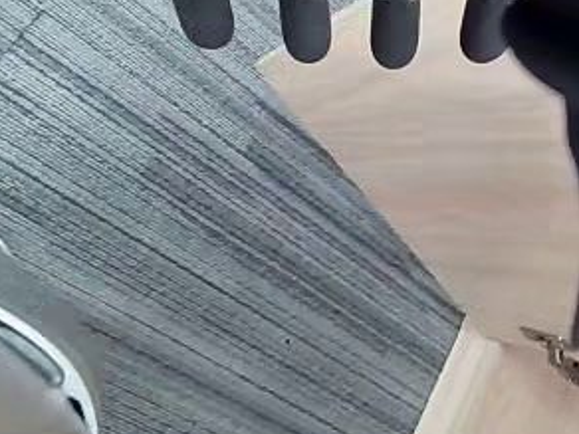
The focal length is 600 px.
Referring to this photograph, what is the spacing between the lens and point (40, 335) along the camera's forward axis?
0.25 metres

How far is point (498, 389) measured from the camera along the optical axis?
0.70 m

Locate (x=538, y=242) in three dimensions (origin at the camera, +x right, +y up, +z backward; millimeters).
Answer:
(202, -21, -469)

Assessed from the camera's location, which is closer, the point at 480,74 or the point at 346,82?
the point at 480,74

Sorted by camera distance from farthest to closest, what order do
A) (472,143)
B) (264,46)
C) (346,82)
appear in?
1. (264,46)
2. (346,82)
3. (472,143)

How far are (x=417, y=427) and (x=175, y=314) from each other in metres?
0.33

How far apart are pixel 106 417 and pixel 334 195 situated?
0.31m

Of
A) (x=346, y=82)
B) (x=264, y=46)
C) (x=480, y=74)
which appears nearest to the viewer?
(x=480, y=74)

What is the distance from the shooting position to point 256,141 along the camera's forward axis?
2.128 ft

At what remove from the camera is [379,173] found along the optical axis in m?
0.58

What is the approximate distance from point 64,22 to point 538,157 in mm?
439

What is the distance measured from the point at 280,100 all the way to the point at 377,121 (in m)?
0.18

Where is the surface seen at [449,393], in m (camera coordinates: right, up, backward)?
(0.193, -0.211, -0.723)

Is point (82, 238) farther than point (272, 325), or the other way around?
point (272, 325)

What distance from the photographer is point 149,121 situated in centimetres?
60.6

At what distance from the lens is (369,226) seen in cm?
70.6

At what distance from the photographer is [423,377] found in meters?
0.74

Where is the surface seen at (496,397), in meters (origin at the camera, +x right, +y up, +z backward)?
(0.245, -0.211, -0.701)

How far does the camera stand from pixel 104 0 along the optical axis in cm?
58.7

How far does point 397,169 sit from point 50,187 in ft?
1.02

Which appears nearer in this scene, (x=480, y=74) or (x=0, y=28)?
(x=480, y=74)

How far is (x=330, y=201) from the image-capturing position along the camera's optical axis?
68.4cm

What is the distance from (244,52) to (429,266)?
0.31 m
